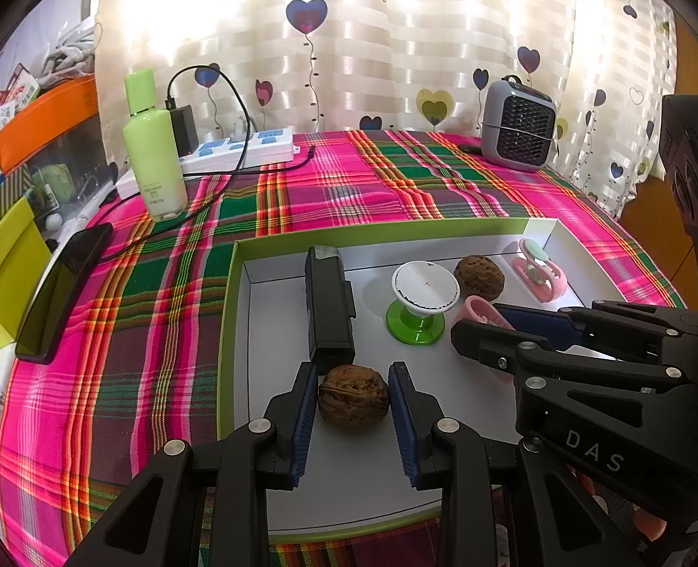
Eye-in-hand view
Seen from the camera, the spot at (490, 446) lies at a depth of 65 millimeters.
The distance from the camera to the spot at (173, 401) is 120 millimeters.
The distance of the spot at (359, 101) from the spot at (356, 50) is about 95 millimeters.
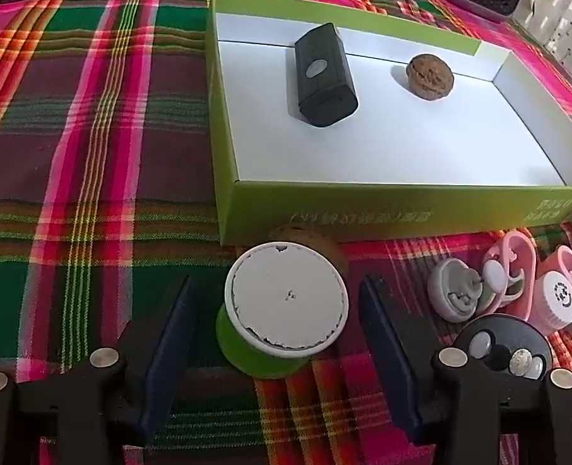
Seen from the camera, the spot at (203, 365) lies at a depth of 116 millimeters.
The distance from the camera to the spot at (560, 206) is 174 millimeters.
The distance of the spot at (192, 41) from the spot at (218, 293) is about 160 millimeters.
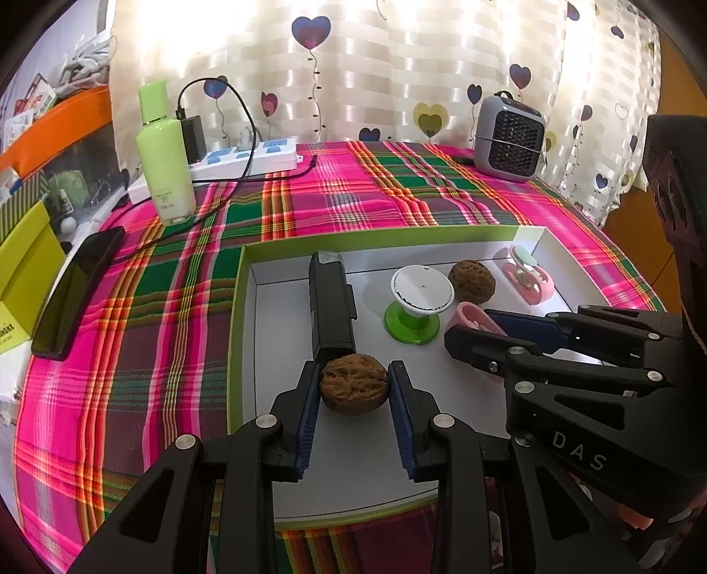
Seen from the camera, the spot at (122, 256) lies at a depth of 198 millimeters.
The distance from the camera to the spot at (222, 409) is 120 millimeters.
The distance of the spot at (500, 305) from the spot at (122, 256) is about 341 millimeters.
